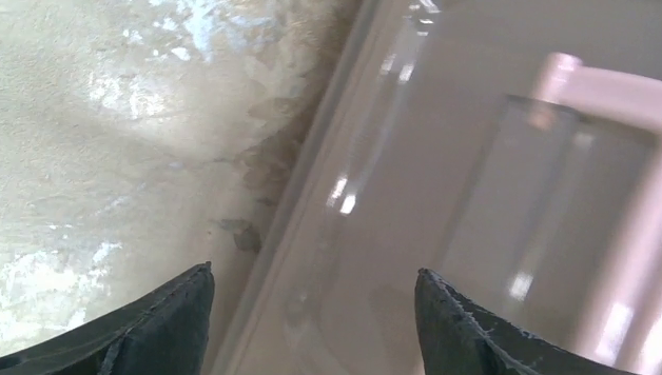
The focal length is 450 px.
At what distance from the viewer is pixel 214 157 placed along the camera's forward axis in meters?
0.233

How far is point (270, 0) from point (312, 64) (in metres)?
0.040

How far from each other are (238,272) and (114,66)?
0.125 meters

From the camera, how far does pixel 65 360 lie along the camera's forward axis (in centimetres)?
7.2

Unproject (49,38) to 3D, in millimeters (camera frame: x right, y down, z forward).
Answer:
(-111, -58, 179)

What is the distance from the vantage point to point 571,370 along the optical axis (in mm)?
68

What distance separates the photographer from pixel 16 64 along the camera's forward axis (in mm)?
176

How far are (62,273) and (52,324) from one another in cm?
2.6

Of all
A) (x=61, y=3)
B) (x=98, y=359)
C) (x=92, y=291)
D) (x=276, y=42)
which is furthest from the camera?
(x=276, y=42)

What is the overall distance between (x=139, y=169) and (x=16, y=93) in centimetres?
5.6

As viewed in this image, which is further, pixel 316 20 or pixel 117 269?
pixel 316 20

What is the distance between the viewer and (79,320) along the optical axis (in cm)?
21.4

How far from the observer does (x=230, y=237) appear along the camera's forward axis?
0.250 m

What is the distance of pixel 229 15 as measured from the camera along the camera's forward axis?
0.716 ft

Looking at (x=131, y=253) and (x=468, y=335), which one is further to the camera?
(x=131, y=253)

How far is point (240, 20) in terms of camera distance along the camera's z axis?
0.222 meters

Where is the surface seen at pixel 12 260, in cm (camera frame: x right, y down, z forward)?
(-13.5, 3.1, 19.1)

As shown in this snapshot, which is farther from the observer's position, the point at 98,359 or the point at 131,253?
the point at 131,253

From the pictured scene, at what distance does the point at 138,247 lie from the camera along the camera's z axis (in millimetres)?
221

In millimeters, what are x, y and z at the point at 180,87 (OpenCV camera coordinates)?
(-70, -46, 214)

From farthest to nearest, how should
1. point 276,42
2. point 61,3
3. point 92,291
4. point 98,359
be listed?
point 276,42 → point 92,291 → point 61,3 → point 98,359

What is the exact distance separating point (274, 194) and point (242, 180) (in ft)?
0.072

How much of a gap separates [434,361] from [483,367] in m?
0.039
